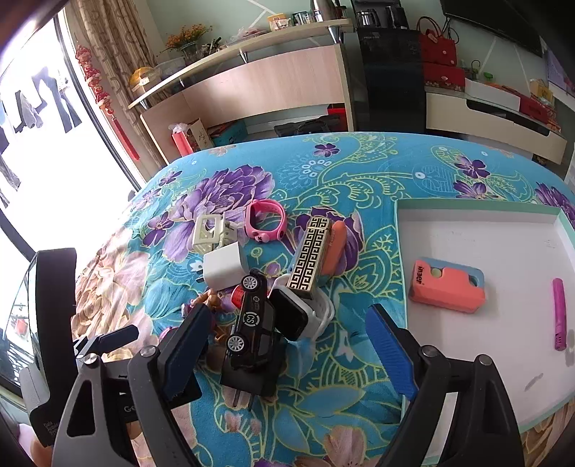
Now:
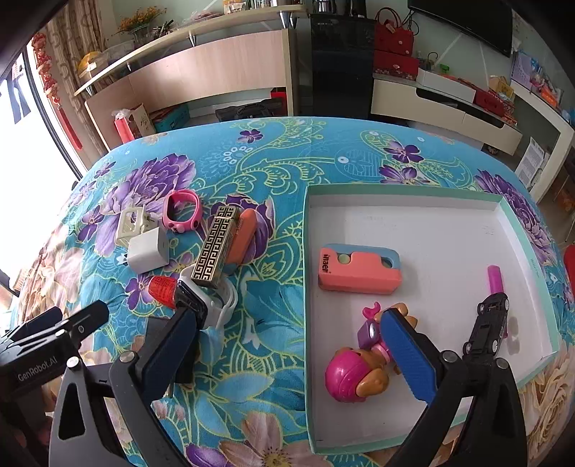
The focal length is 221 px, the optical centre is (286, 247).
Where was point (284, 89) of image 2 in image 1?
[342, 105]
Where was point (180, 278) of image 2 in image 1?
[275, 288]
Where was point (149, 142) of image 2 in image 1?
[217, 154]
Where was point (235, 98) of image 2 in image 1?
[292, 114]
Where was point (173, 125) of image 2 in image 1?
[232, 140]
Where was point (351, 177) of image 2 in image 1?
[429, 193]
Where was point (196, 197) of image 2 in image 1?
[280, 208]
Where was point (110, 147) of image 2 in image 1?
[169, 159]
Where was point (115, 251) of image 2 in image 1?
[188, 257]
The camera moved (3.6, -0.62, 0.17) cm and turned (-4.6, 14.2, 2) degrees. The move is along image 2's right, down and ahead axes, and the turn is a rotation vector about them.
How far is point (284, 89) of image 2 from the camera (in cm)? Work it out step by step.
Same point in image 1: (342, 105)
Lens distortion: too large to triangulate
Depth ≈ 116.1 cm
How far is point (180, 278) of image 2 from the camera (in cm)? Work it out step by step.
Same point in image 1: (275, 288)
Lens distortion: too large to triangulate
Depth ≈ 15.3 cm
